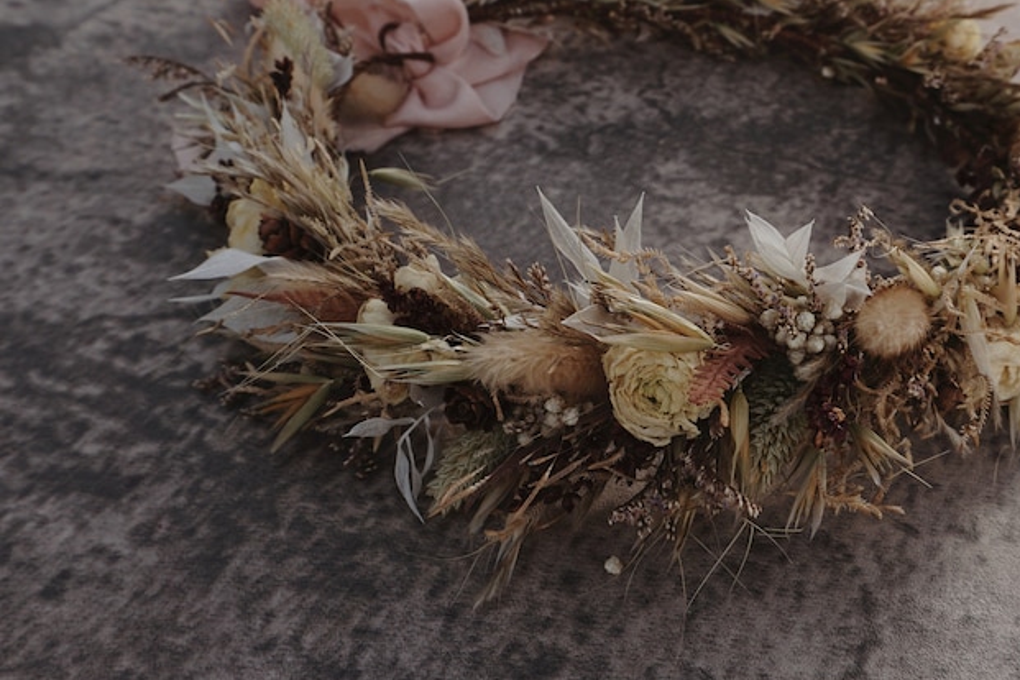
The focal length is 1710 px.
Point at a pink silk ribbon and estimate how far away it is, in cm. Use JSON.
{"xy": [395, 17], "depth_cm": 51.4}
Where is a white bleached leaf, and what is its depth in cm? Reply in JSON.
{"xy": [224, 265], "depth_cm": 40.2}
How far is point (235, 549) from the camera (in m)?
0.381
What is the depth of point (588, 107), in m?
0.525
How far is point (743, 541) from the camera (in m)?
0.387
